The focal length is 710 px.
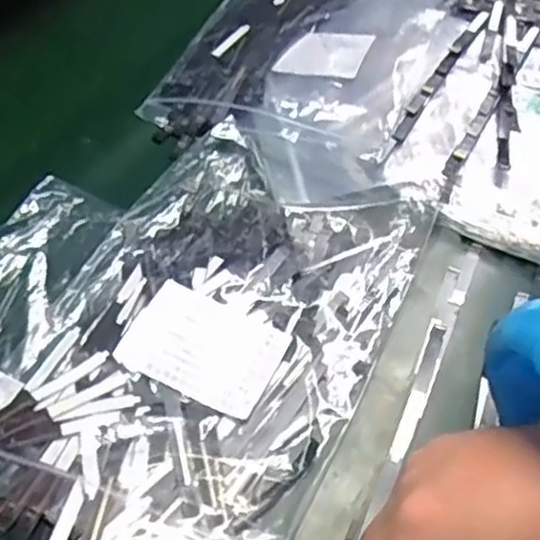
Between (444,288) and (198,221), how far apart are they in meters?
0.137

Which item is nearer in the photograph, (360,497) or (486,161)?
(360,497)

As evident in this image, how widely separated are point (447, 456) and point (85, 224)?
0.235 meters

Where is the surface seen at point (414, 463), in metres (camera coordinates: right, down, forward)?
(0.051, 0.069, 0.252)

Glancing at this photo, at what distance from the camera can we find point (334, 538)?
291 mm

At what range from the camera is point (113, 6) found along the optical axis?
4.041 ft

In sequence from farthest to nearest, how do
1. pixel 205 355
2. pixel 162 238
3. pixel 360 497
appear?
pixel 162 238
pixel 205 355
pixel 360 497

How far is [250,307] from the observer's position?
35.3 centimetres

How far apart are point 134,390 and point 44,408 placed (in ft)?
0.129

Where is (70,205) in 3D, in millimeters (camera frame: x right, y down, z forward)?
(-110, -36, 395)

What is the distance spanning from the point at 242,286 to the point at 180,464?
0.317ft

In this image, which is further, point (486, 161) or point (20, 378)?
point (486, 161)

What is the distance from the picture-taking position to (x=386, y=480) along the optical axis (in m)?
0.307

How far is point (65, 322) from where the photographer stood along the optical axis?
349mm

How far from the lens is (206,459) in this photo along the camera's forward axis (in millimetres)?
300

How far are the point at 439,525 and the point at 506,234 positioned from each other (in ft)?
0.683

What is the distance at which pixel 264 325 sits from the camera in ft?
1.139

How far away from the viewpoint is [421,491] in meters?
0.227

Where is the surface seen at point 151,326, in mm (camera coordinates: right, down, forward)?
(-57, 27, 344)

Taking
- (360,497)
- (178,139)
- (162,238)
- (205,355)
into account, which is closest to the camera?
(360,497)

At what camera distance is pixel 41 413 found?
1.040 feet

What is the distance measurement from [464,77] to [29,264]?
287 mm

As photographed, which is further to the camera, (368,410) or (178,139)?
(178,139)
